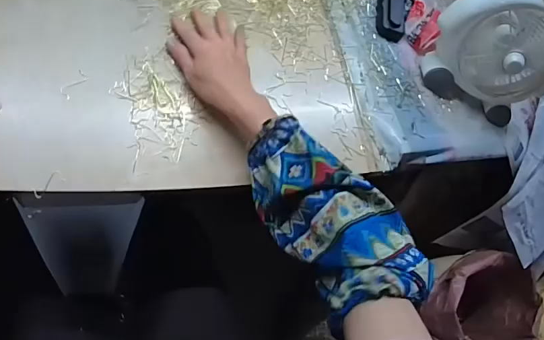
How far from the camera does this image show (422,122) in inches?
23.83

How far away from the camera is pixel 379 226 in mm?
395

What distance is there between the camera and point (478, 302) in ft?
3.07

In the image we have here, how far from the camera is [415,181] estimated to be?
3.380ft

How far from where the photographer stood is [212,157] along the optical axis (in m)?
0.48

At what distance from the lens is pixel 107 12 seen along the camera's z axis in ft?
1.57

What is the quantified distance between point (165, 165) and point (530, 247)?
2.526ft

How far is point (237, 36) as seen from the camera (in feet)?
1.74

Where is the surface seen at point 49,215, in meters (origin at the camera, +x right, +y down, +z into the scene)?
(-0.242, 0.060, 0.412)

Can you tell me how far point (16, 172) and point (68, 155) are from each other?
63 mm

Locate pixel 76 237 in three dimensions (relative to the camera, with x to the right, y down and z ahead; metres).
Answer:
(-0.218, 0.085, 0.434)

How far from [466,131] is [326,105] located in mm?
252

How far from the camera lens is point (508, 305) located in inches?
34.66

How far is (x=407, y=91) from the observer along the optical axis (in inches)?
24.69

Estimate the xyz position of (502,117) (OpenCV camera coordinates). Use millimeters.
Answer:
(423, -72, 667)
